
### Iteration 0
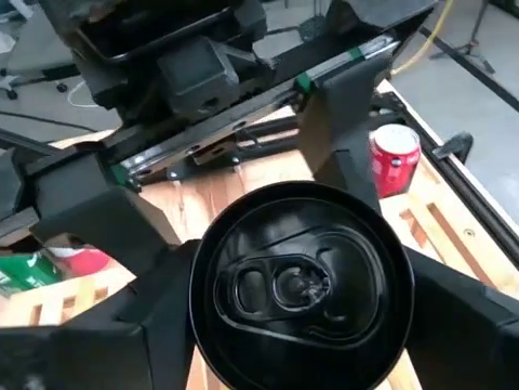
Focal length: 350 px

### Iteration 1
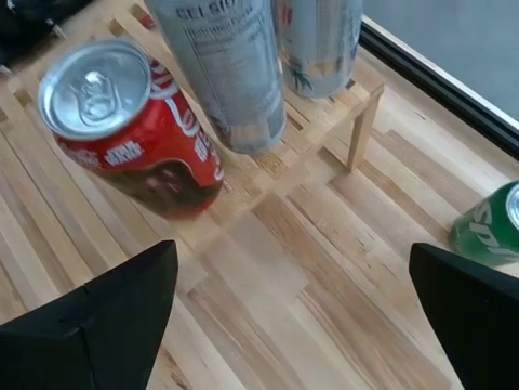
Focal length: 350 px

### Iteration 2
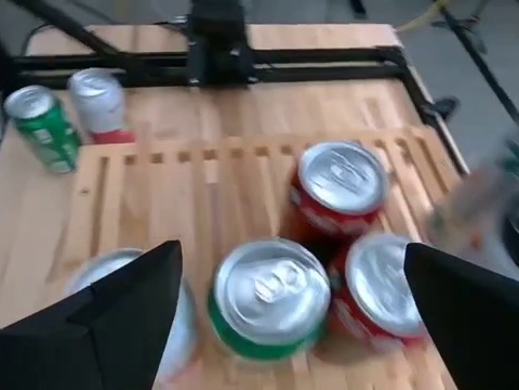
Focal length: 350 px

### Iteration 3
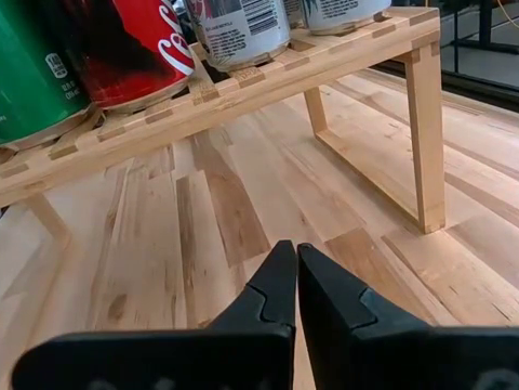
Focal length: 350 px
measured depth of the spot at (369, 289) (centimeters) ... 7
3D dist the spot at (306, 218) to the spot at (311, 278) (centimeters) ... 27
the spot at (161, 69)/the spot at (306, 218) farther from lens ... spot at (306, 218)
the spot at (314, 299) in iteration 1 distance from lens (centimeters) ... 39
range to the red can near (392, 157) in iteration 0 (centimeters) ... 43
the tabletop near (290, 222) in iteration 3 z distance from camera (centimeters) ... 36
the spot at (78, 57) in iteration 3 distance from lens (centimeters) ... 19
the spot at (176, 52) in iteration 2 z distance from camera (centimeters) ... 68
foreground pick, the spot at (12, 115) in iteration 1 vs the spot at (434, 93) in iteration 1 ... spot at (12, 115) in iteration 1
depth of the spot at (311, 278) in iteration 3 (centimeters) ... 8
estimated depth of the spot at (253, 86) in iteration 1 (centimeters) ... 20
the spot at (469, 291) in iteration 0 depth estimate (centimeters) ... 7
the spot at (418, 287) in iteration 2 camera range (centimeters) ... 10
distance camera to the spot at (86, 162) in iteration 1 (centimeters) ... 17
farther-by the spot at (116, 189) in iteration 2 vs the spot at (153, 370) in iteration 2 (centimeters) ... 25
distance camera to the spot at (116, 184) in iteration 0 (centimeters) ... 11
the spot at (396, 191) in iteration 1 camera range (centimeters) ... 42
